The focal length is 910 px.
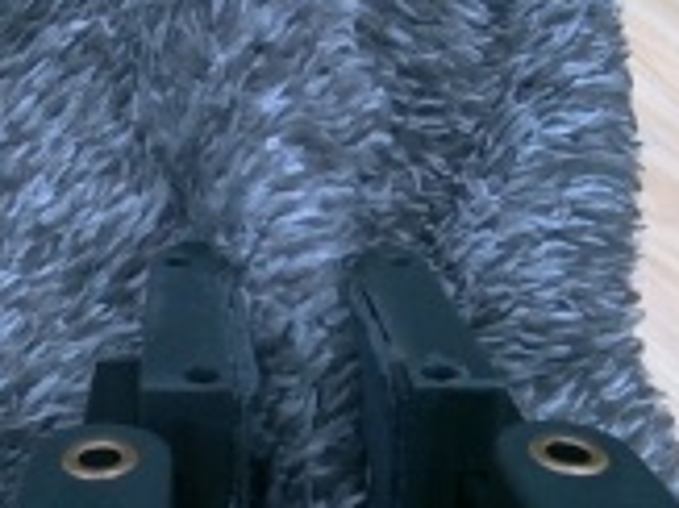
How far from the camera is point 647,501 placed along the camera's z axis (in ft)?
0.22

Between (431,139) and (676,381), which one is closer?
(431,139)

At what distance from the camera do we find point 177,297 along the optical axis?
0.09 metres

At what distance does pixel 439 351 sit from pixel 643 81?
0.950 feet

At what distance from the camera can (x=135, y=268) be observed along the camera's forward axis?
104 millimetres

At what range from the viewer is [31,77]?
0.375 ft

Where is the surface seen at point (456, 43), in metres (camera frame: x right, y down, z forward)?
(0.014, -0.027, 0.119)

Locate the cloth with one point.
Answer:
(160,97)

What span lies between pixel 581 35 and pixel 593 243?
0.03 m

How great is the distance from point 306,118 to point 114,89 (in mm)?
29

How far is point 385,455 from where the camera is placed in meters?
0.08

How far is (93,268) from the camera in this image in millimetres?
103

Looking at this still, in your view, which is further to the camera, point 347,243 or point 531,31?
point 531,31

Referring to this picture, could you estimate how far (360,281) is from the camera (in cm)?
9.3

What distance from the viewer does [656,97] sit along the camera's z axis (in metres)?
0.34

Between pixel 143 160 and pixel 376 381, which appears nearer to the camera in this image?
pixel 376 381

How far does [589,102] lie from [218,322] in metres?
0.06

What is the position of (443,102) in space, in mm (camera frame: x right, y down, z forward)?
(12, -19, 115)
